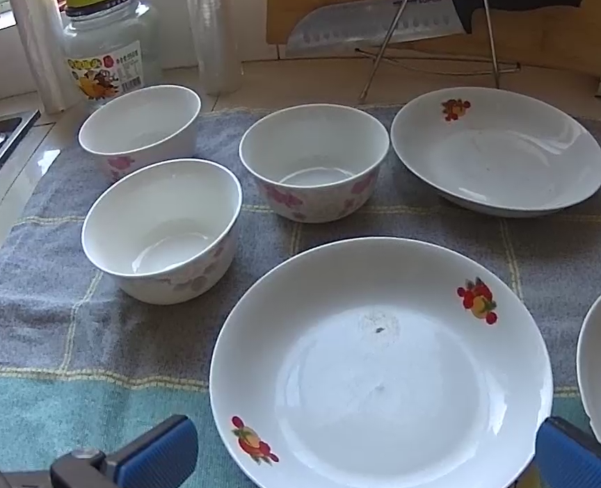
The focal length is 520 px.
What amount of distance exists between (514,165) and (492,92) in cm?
8.7

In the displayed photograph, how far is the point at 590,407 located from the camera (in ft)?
0.755

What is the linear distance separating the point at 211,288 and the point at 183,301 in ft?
0.082

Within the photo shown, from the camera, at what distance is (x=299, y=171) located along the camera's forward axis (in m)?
0.420

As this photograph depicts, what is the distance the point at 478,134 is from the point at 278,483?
0.353 m

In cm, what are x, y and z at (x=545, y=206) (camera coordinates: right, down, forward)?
(17.2, -3.0, 33.8)

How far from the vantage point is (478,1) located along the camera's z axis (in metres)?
0.435

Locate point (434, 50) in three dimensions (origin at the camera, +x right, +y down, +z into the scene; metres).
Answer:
(0.127, -0.195, 0.479)

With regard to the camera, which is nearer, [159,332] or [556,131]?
[159,332]

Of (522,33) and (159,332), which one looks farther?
(522,33)

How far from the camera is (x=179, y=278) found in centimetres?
30.1

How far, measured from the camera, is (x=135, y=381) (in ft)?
0.994

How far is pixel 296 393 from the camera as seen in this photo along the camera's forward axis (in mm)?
281

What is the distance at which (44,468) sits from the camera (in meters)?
0.264

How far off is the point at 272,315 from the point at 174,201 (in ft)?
0.401

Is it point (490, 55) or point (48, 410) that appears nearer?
point (48, 410)

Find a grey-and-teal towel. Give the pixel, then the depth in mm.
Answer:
[25, 345], 333 mm

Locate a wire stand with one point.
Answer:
(487, 10)

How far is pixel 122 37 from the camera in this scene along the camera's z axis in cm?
49.5
